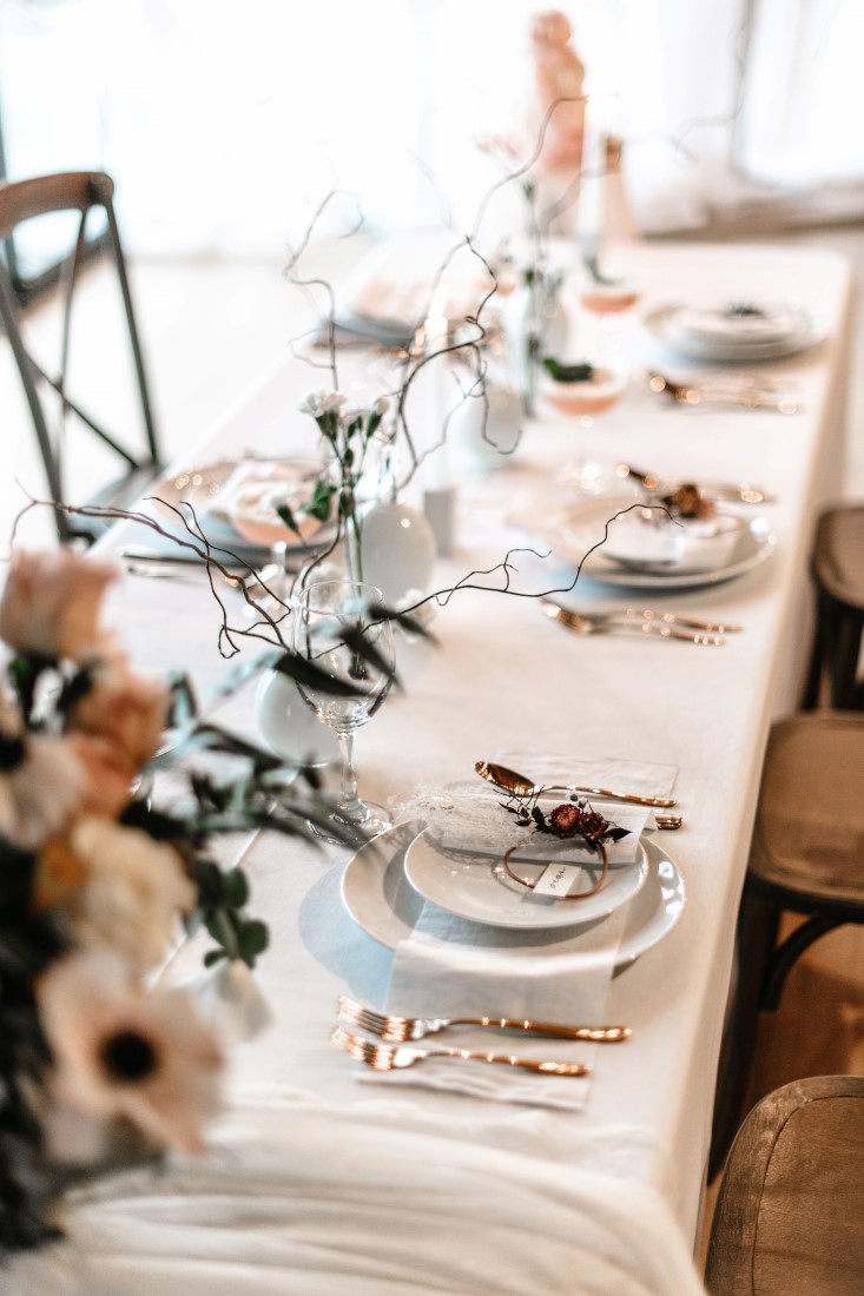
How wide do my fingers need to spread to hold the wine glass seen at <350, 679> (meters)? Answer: 0.07 m
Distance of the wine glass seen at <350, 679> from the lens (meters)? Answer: 1.66 m
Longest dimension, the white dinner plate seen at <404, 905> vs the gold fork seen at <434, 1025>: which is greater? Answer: The white dinner plate
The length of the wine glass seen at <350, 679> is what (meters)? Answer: 0.20 m
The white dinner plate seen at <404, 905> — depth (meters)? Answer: 1.58 m
